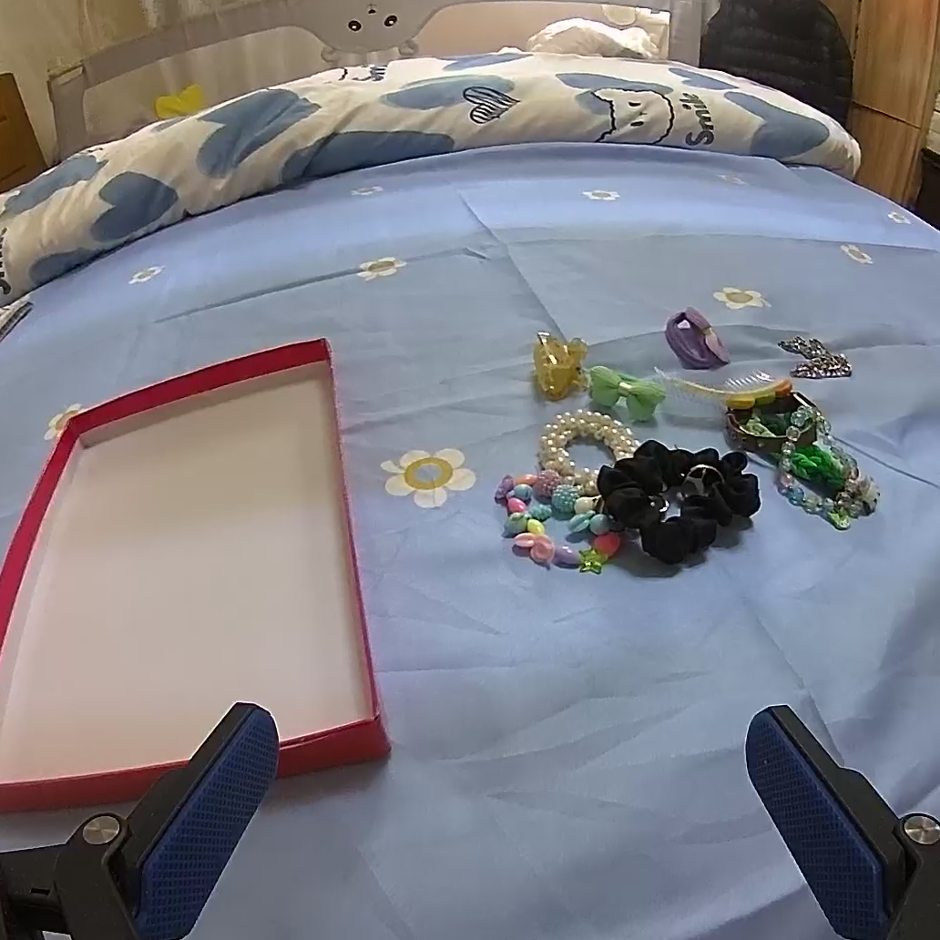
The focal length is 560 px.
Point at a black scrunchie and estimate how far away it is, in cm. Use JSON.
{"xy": [676, 502], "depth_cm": 26.3}
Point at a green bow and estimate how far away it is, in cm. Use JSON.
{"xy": [628, 393], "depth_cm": 31.8}
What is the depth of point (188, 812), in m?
0.07
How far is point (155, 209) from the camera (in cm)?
63.1
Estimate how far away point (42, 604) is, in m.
0.24
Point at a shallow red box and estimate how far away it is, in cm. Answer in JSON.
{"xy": [56, 461], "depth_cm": 29.3}
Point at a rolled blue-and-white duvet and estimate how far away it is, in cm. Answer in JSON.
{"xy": [375, 142], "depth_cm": 69.5}
